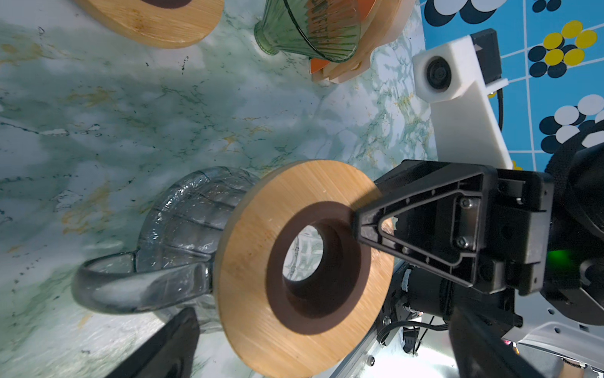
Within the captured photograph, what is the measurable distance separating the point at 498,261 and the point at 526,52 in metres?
0.57

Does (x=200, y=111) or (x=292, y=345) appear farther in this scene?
(x=200, y=111)

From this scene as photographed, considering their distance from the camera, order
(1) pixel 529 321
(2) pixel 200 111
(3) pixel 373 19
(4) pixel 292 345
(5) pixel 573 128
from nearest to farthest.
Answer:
(4) pixel 292 345 → (2) pixel 200 111 → (3) pixel 373 19 → (1) pixel 529 321 → (5) pixel 573 128

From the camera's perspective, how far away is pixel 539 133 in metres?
0.49

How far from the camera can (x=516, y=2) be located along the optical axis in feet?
1.52

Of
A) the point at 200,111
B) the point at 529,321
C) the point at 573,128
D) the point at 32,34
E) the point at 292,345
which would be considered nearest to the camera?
the point at 292,345

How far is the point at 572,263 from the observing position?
166 millimetres

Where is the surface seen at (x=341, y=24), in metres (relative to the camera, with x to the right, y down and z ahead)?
(0.038, -0.145, 0.232)

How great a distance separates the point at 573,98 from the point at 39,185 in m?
0.74

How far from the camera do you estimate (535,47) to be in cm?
46.2

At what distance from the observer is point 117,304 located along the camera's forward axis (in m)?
0.11

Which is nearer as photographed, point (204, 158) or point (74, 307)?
point (74, 307)

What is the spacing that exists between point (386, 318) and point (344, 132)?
25.4cm

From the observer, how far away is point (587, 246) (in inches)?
6.36

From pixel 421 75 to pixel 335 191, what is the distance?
0.328 ft

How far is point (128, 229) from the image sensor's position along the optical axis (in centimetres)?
17.8

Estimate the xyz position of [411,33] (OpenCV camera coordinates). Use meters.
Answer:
(0.227, -0.299, 0.496)

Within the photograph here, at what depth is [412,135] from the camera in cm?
48.2

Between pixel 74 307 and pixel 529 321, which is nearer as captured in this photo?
pixel 74 307

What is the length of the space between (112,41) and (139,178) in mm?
84

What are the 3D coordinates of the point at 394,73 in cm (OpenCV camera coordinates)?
(16.8, -19.5, 44.1)

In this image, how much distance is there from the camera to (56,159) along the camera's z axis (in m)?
0.16

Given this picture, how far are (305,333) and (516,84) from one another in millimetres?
642
